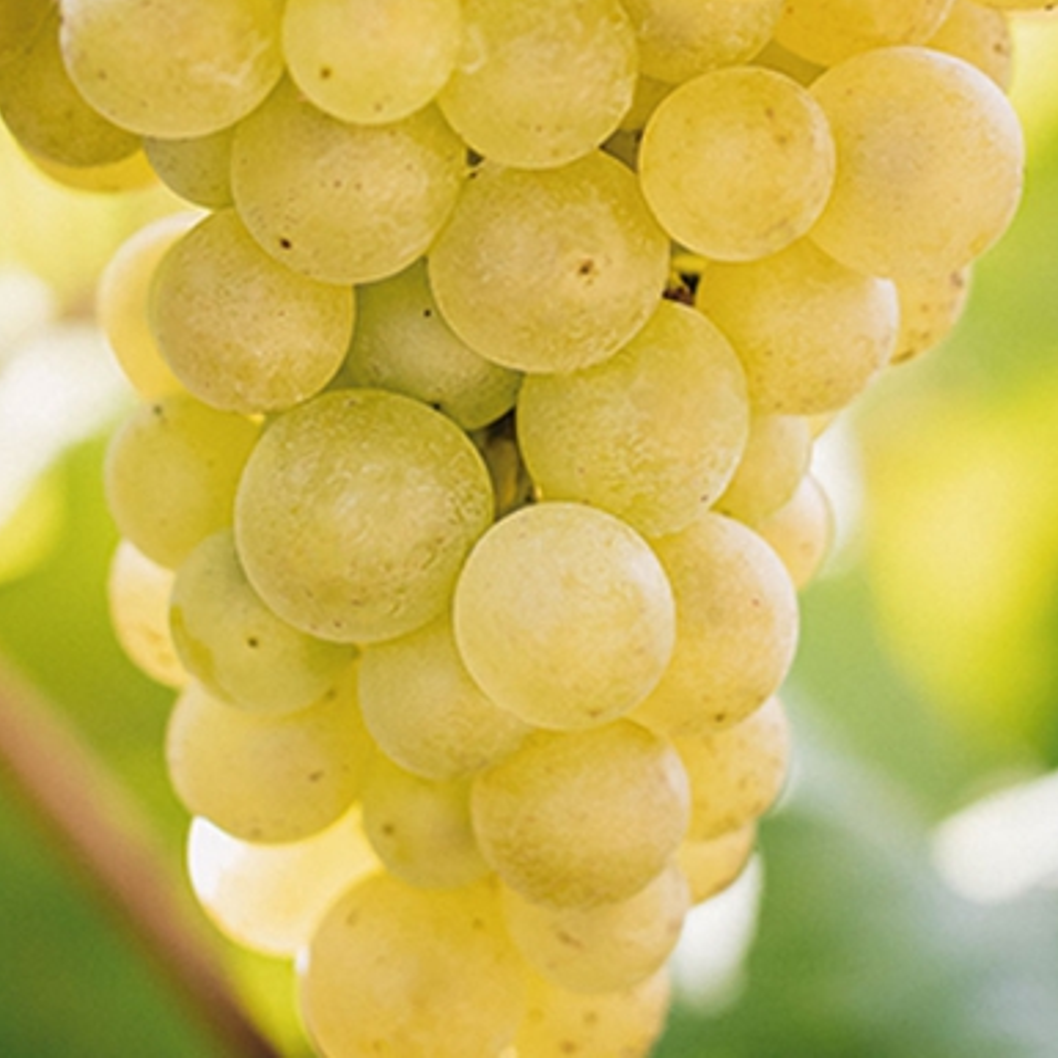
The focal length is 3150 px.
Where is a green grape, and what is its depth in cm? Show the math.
Location: (361, 515)
Endpoints: (276, 611), (443, 416)
Span in pixels = sqrt((443 - 276)^2 + (611 - 416)^2) = 257 px
Physical span ≈ 1.5 cm
Depth = focal length * physical span / span in pixels = 3150 * 1.5 / 257 = 18.4 cm
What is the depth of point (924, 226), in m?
0.182
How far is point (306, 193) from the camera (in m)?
0.176
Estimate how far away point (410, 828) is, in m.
0.198
